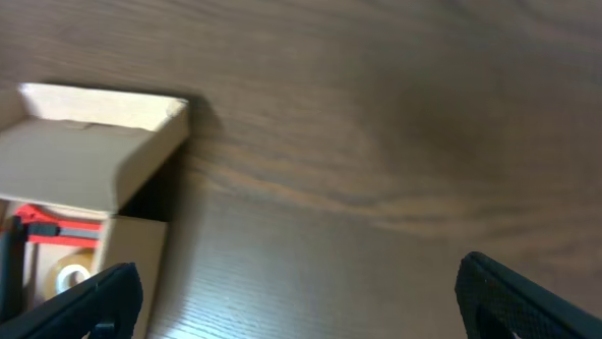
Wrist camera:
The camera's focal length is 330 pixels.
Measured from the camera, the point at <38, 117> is 0.372 meters away.
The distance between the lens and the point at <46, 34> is 0.389 meters.
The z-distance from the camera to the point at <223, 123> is 0.356 meters.
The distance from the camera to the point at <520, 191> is 0.327 meters.
